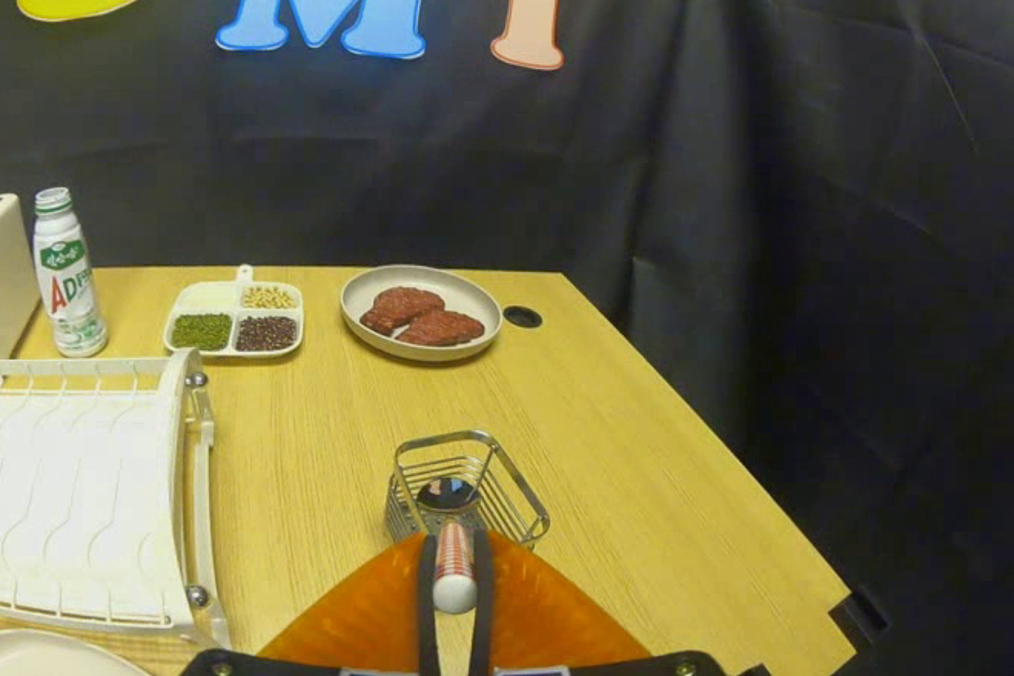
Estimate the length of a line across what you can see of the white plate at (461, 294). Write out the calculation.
Actual size ≈ 20.4 cm
Edges: (341, 296), (498, 331)
Apparent size = sqrt((498 - 341)^2 + (331 - 296)^2) = 161 px
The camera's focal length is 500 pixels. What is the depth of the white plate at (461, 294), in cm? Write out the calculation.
Distance = focal length * actual size / apparent size = 500 * 20.4 / 161 = 63.4 cm
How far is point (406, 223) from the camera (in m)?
0.917
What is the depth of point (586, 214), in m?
1.051
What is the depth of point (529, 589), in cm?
10.8
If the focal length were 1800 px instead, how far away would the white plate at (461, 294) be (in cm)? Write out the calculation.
Distance = focal length * actual size / apparent size = 1800 * 20.4 / 161 = 228.1 cm
